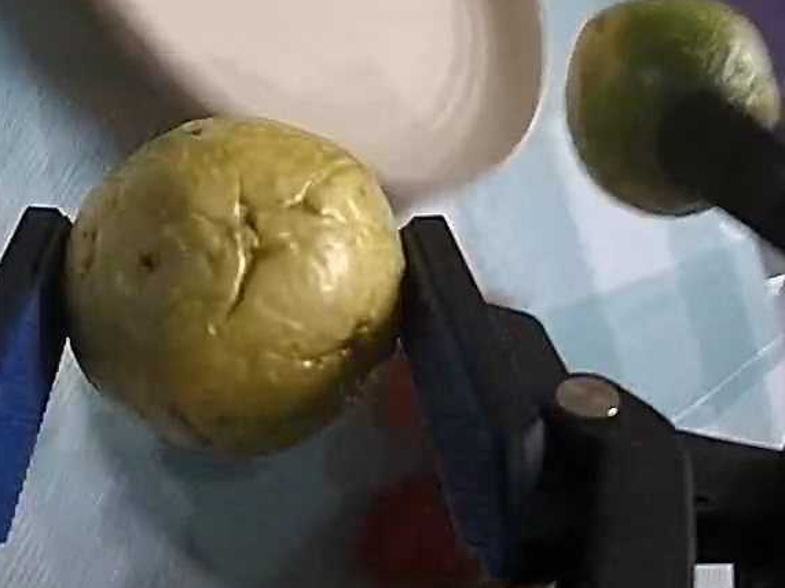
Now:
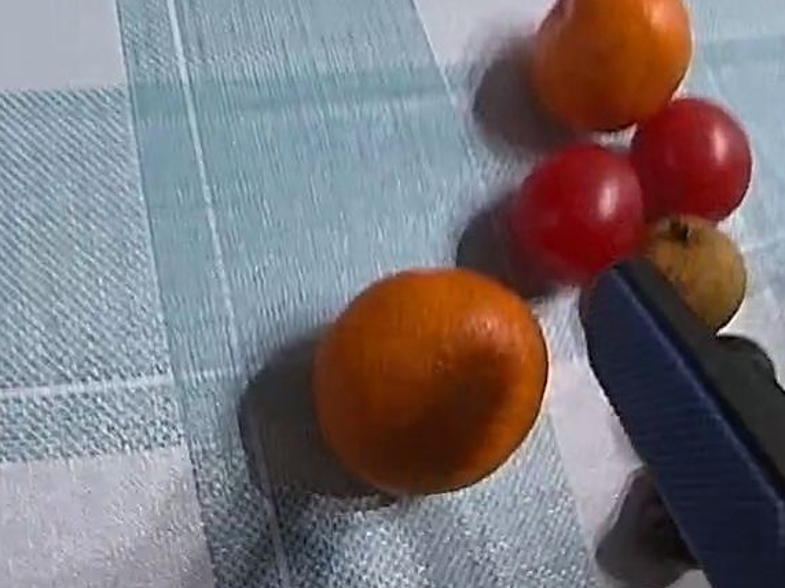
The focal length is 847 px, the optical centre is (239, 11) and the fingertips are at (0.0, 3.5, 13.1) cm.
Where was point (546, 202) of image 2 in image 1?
[373, 534]
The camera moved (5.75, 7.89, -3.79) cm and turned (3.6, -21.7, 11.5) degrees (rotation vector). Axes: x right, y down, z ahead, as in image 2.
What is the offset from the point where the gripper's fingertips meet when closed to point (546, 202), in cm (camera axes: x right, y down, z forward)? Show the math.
In image 1: (373, 534)
Lens distortion: too large to triangulate
Estimated depth ≈ 16.7 cm
Right of the camera ≈ 6.5 cm
Down from the camera ≈ 4.0 cm
From the fingertips = (right, down, depth) - fingertips = (6.5, 4.0, 16.7) - (0.0, 3.5, 13.1) = (6.5, 0.5, 3.6) cm
Would closing now pinch that exact spot? no
